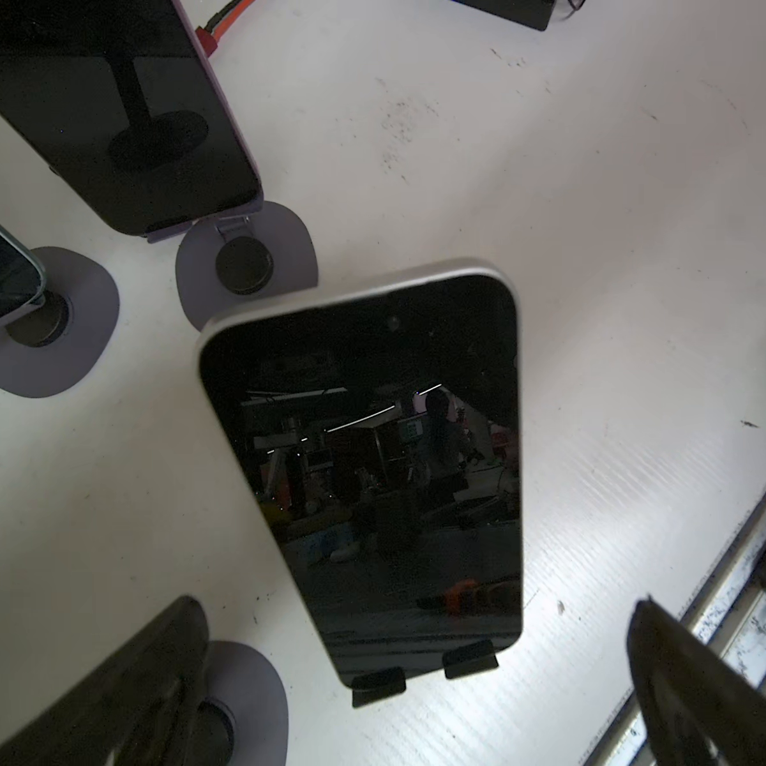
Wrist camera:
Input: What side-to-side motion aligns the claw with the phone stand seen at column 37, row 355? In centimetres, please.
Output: 21.6 centimetres to the left, approximately.
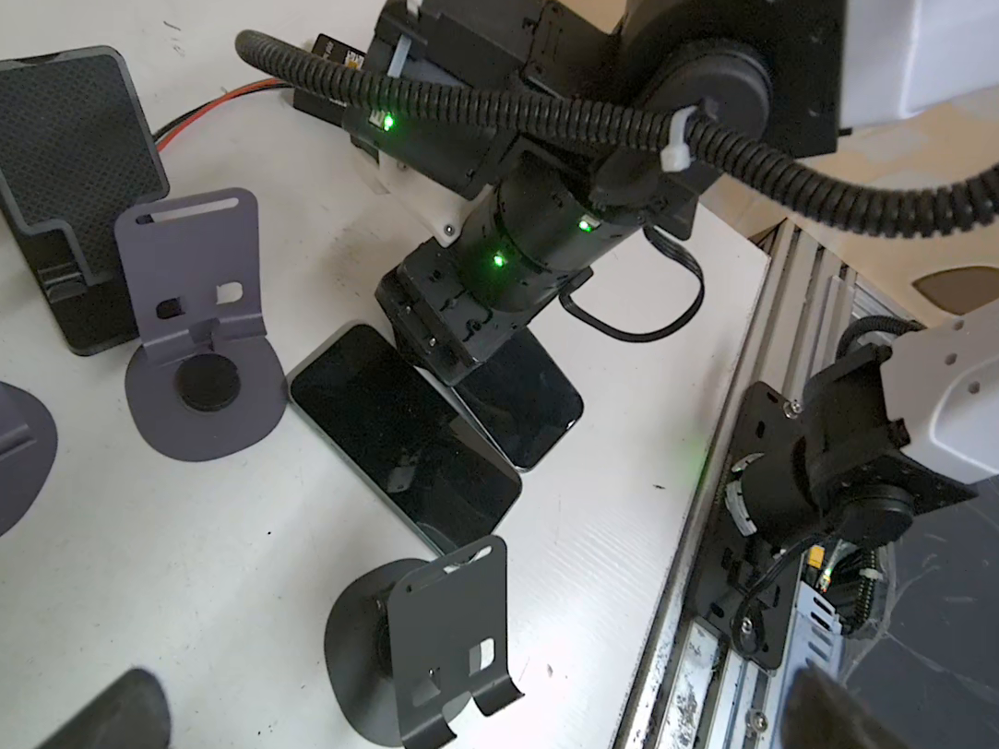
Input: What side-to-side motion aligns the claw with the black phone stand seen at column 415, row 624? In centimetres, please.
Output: 2.5 centimetres to the left, approximately.
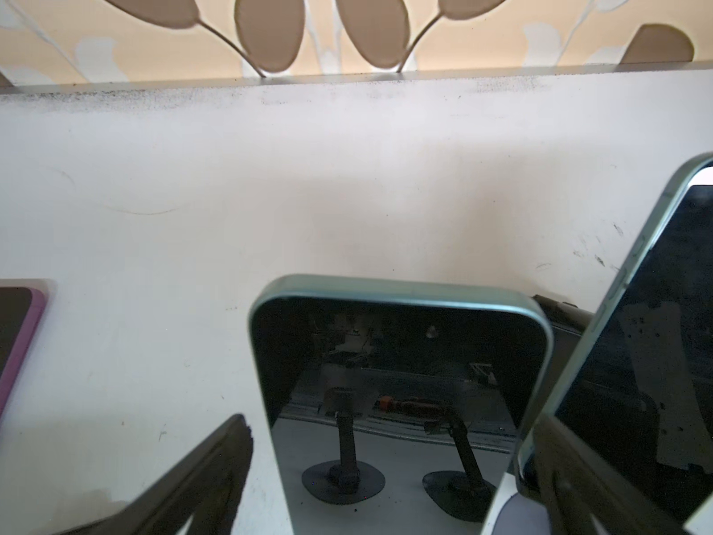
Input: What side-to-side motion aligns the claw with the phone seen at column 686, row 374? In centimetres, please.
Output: 11.4 centimetres to the right, approximately.
